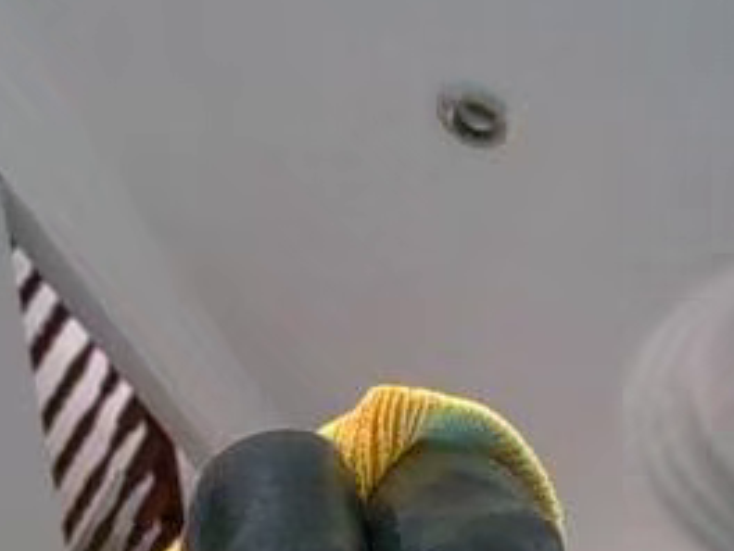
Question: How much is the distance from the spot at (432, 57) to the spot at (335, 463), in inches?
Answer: 34.3 in

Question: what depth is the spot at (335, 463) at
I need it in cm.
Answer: It's 9.0 cm away.

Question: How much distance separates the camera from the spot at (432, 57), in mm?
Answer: 941 mm, roughly.

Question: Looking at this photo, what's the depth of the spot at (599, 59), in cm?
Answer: The camera is 89.8 cm from the spot at (599, 59).

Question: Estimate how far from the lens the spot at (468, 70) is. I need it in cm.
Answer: 93.8 cm from the camera.

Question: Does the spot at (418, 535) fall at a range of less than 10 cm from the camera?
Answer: yes

